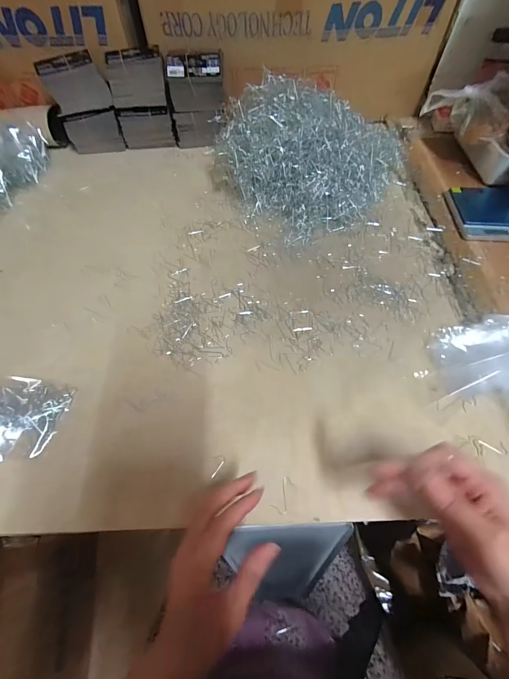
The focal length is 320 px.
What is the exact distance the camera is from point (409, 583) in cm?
65.1

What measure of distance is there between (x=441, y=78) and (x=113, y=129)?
0.692 meters

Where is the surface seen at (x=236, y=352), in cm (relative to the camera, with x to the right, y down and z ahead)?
(-2.3, 1.8, 42.0)

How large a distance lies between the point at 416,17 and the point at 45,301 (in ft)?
2.717

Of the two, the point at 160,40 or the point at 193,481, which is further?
the point at 160,40

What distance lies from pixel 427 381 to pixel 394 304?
0.408 feet

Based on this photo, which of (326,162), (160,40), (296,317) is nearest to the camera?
(296,317)

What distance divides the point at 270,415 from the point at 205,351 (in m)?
0.120

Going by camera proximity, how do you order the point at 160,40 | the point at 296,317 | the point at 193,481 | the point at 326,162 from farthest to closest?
the point at 160,40 → the point at 326,162 → the point at 296,317 → the point at 193,481

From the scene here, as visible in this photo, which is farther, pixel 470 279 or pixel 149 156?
pixel 149 156

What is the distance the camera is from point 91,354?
415 millimetres

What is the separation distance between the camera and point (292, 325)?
1.461 feet

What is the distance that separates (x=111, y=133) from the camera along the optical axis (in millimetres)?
640

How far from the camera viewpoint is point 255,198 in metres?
0.560

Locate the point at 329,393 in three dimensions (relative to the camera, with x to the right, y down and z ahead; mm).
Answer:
(93, 67, 391)

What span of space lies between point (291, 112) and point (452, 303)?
1.262 feet

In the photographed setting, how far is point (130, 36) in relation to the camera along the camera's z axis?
0.589 meters

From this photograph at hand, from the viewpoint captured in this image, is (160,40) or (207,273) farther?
(160,40)

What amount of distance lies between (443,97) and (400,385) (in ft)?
1.924

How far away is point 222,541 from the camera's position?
241 mm

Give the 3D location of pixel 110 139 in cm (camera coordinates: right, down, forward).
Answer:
(-29.4, -40.7, 64.6)

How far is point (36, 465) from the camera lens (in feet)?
1.148

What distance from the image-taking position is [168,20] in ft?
1.870
